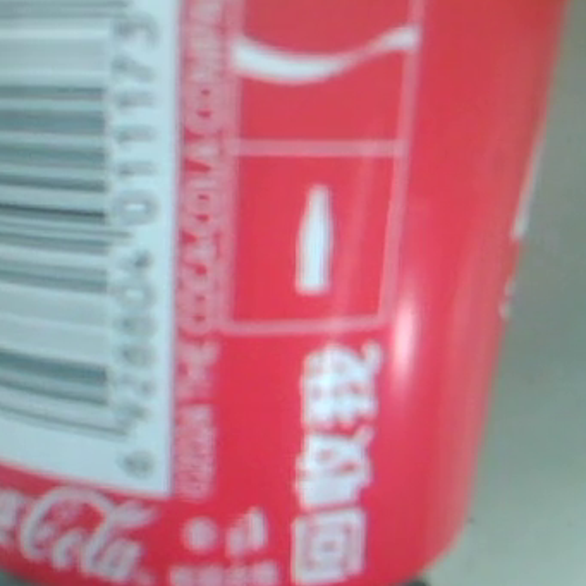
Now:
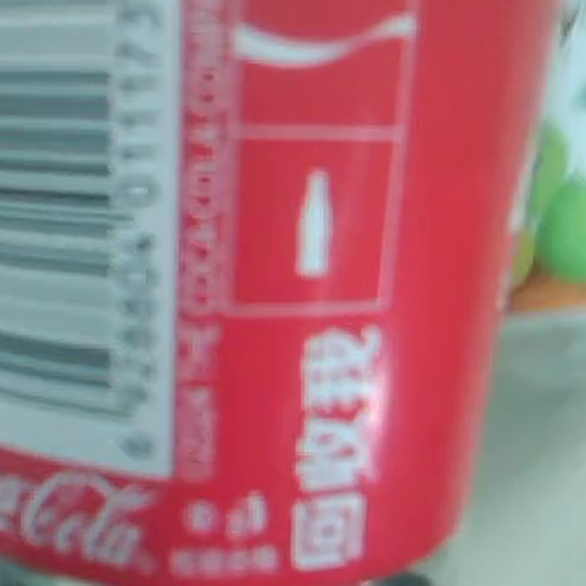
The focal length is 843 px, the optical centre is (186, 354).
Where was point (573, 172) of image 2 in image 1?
out of view
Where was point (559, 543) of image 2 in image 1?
out of view
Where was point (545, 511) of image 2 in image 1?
out of view
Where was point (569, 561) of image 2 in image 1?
out of view
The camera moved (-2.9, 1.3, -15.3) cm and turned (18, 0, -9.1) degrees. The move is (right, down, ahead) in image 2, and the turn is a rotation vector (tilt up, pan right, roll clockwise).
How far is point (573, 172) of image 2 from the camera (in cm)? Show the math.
Match in image 1: out of view, so can't triangulate
Depth by eye ≈ 20.2 cm
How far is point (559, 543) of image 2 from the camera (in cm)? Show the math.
Match in image 1: out of view, so can't triangulate
Depth by eye ≈ 26.2 cm
